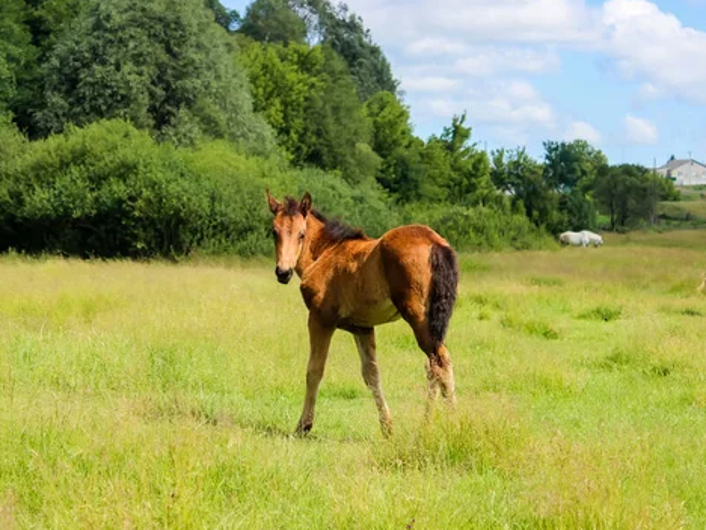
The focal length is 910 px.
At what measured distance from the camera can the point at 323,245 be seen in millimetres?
9763

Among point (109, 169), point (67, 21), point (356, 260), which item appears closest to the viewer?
point (356, 260)

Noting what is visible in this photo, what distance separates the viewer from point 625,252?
3955 centimetres

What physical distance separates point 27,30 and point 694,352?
5844 cm

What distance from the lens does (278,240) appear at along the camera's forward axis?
370 inches

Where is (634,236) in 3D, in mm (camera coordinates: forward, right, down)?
(68528, 20840, -2120)

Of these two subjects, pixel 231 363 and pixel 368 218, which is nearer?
pixel 231 363

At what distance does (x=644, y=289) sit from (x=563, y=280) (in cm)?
270

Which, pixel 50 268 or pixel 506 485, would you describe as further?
pixel 50 268

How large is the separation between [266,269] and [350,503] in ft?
84.0

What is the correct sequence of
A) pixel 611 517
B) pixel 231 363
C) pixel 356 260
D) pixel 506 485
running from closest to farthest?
1. pixel 611 517
2. pixel 506 485
3. pixel 356 260
4. pixel 231 363

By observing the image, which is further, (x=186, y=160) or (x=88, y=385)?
(x=186, y=160)

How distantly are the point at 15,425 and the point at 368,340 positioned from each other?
361 centimetres

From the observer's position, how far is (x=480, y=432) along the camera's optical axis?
7170 mm

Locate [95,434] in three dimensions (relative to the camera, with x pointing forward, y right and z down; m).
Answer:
(6.69, -1.90, 1.25)

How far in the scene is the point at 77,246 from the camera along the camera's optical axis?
35.6 meters

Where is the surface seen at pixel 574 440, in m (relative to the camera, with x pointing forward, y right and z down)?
(7.74, 1.86, 1.47)

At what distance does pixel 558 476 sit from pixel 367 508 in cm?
138

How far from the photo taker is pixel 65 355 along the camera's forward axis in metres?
11.5

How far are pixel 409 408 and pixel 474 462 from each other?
1230 mm

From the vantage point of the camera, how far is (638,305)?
68.3ft

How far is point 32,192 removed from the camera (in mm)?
36273

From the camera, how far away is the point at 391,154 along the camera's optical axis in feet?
258
